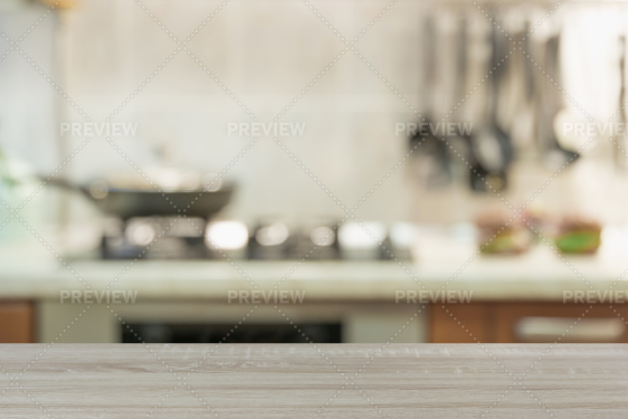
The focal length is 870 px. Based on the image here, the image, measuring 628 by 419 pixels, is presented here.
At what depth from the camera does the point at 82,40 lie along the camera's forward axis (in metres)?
2.42

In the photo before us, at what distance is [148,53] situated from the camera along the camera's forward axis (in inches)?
95.2

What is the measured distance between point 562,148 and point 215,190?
950 millimetres

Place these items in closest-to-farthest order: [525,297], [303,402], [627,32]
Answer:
1. [303,402]
2. [525,297]
3. [627,32]

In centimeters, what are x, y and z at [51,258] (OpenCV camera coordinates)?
(-60, 11, 203)

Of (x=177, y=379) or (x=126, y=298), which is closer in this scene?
(x=177, y=379)

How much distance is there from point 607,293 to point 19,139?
63.6 inches

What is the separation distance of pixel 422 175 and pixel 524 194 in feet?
0.94

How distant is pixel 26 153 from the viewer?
245cm

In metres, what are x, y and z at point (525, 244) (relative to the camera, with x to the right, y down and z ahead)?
(0.52, 0.08, 2.10)

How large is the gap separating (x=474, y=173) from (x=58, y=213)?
3.83 ft

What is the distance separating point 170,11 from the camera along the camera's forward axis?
2402mm

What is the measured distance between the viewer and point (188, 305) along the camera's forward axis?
1901mm

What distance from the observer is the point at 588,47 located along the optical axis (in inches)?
92.0

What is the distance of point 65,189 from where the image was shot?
87.5 inches

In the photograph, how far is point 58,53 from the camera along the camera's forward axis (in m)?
2.42

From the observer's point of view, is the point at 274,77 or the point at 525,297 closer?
the point at 525,297

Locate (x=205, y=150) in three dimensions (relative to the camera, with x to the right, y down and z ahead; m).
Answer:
(-0.30, -0.17, 2.44)

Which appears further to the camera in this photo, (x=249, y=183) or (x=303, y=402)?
(x=249, y=183)

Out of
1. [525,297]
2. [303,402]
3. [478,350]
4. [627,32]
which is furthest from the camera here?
[627,32]

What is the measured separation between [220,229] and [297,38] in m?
0.57

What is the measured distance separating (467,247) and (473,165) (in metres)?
0.31

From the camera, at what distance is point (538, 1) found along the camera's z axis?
233 centimetres
